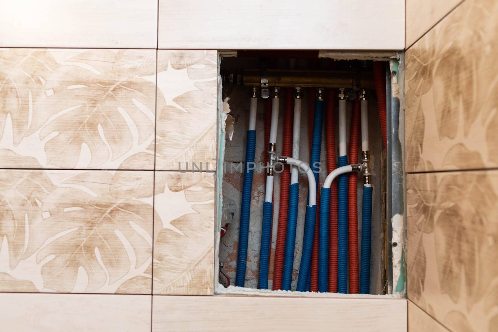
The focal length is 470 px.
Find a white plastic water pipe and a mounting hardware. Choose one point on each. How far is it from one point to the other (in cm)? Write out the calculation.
White plastic water pipe: at (272, 140), depth ≈ 111.7 cm
Mounting hardware: at (264, 80), depth ≈ 108.7 cm
Offset in the image plane ≈ 13.8 cm
Depth offset = 111.7 - 108.7 = 3.0 cm
Straight-line distance = sqrt(offset in the image plane^2 + depth offset^2) = sqrt(13.8^2 + 3.0^2) = 14.1 cm
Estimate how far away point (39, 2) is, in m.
0.909
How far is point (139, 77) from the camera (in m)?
0.906
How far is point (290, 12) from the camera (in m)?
0.900
